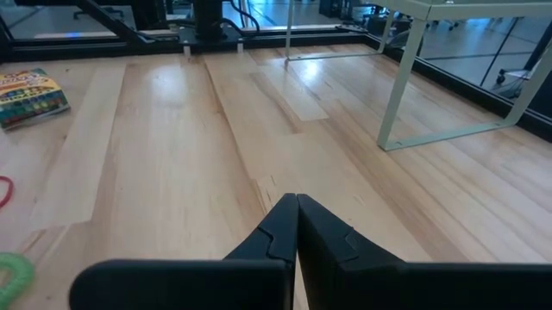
Query: Is the surface at (411, 231) nearer than 110 mm to the camera or not?
(A) No
(B) Yes
Result: A
Query: Could you estimate how far the surface at (202, 212) is from the camera?
(A) 115 mm
(B) 79 mm
(C) 166 mm
(D) 239 mm
Result: D
Query: What is the depth value of the surface at (461, 129)?
(A) 169 mm
(B) 371 mm
Result: B
